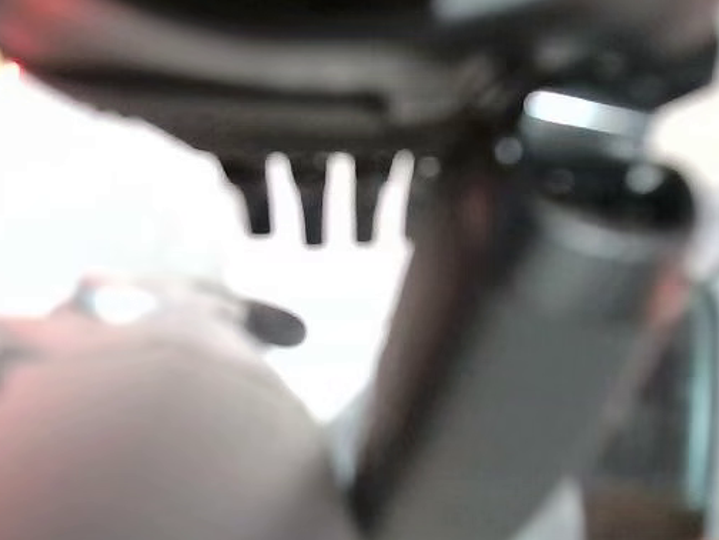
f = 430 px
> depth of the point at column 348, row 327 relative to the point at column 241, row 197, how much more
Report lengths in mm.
493 mm
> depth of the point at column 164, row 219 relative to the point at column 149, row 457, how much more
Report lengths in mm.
493 mm
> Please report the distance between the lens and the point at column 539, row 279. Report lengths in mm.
66 mm
